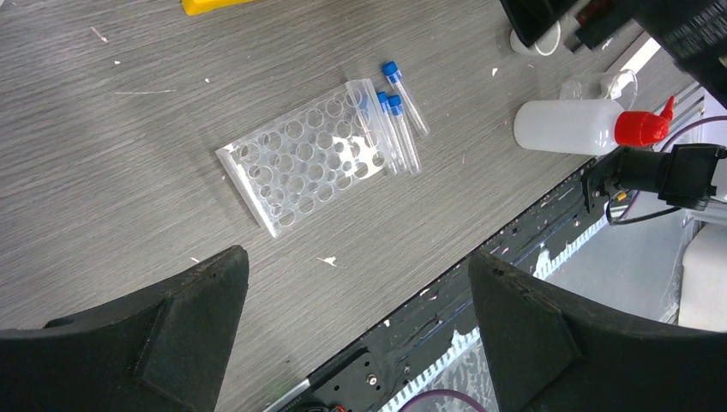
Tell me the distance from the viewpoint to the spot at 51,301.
Approx. 250 mm.
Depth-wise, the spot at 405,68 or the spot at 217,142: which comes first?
The spot at 217,142.
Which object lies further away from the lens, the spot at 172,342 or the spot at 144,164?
The spot at 144,164.
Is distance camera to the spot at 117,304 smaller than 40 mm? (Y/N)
N.
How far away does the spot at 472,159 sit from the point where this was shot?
Approx. 430 mm.
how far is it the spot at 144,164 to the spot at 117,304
Approx. 206 mm.
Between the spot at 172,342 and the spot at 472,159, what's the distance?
Approx. 393 mm.
